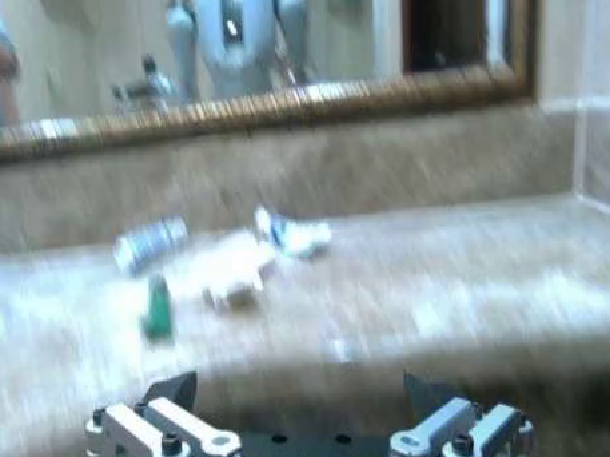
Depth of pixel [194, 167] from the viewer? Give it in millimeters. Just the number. 766
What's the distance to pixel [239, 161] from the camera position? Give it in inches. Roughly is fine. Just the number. 30
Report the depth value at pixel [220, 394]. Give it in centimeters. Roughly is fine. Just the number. 42
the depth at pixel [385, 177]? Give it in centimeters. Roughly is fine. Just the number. 78
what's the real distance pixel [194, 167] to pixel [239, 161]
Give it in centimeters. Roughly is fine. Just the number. 8
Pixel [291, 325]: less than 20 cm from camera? No.
